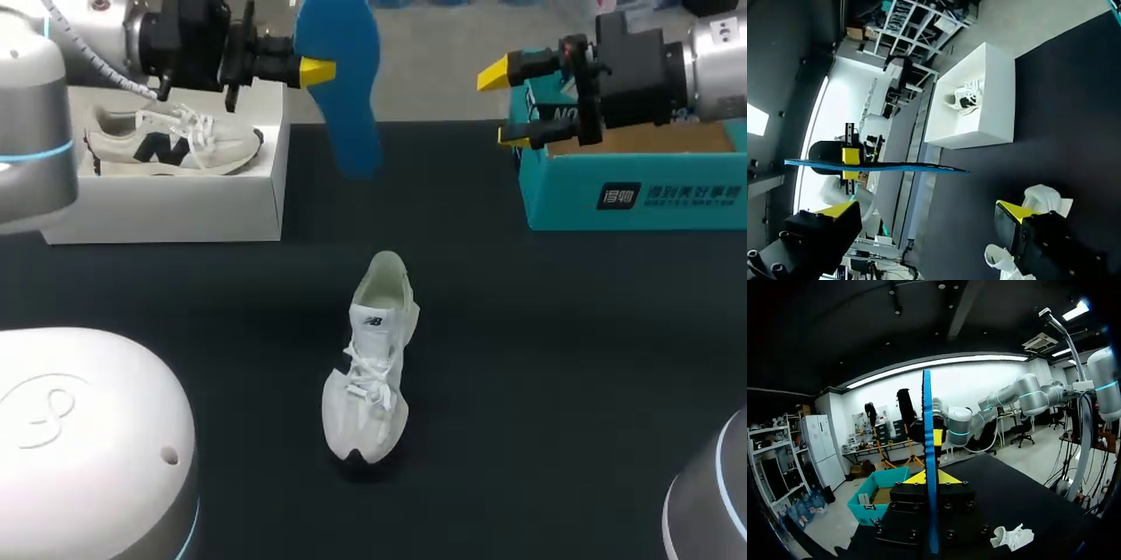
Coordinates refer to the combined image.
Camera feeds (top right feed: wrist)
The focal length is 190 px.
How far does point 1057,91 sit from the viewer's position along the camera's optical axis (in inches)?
16.11

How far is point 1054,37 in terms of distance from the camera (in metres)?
0.425

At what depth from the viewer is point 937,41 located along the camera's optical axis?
3.909 m

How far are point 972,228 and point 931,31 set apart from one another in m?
4.347

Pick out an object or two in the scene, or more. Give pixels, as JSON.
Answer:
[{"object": "insole", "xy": [889, 168]}]

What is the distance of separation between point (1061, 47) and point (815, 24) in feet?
15.909

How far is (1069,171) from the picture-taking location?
13.35 inches

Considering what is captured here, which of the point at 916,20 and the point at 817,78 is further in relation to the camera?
the point at 817,78

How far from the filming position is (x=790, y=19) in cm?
219.3

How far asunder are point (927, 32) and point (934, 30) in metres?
0.154

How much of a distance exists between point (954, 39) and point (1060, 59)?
3528 millimetres

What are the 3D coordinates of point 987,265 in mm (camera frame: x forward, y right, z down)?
(463, 166, 383)

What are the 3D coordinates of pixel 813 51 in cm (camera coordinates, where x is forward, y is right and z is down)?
(390.0, -325.9, -240.3)

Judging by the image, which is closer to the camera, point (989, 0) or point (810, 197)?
point (989, 0)

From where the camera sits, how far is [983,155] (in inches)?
25.53

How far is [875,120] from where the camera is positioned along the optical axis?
3977mm

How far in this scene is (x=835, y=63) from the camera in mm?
4364

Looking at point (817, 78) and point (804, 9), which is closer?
point (804, 9)
